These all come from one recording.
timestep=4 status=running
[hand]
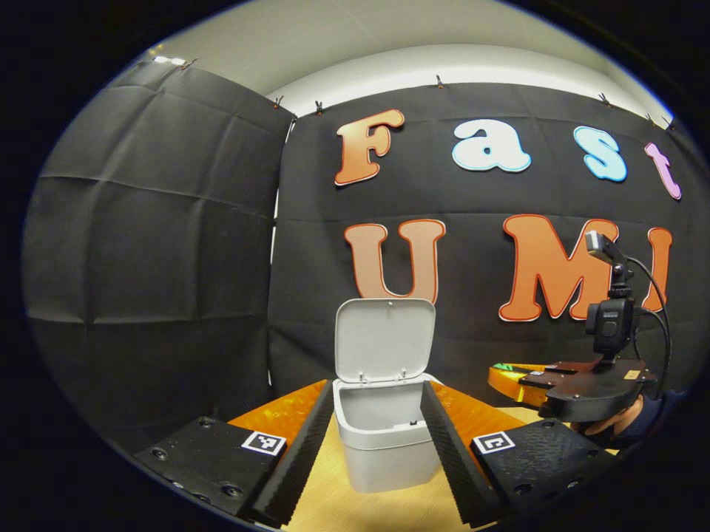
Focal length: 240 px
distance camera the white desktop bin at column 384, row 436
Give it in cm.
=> 26.6
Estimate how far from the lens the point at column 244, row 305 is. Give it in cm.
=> 78.4
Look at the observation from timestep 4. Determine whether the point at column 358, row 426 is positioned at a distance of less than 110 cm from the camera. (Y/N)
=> Y.
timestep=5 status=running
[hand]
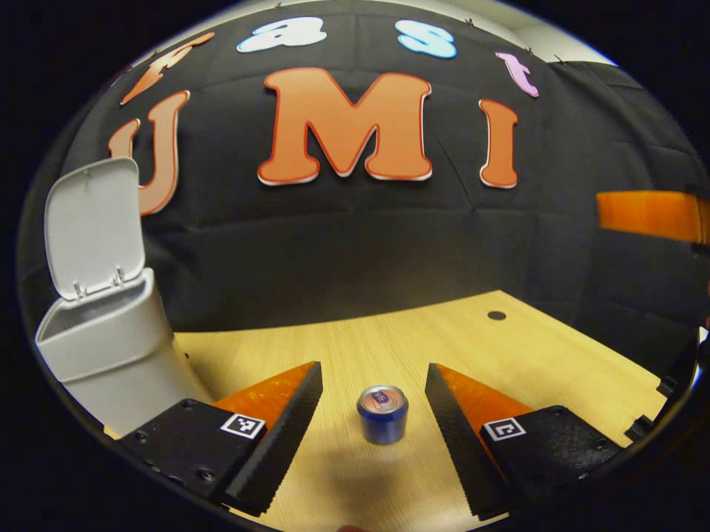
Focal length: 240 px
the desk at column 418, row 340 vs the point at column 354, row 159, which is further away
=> desk at column 418, row 340
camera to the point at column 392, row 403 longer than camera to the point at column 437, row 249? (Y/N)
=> N.
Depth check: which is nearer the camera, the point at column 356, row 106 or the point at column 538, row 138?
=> point at column 356, row 106
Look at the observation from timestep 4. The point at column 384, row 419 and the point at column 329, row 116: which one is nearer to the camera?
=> point at column 384, row 419
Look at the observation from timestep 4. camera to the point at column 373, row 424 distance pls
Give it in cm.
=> 46.9
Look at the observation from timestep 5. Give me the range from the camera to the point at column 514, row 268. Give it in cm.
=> 64.3
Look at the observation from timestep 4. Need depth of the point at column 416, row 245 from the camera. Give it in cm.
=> 67.6
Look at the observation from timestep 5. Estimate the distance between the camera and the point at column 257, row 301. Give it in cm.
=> 56.3
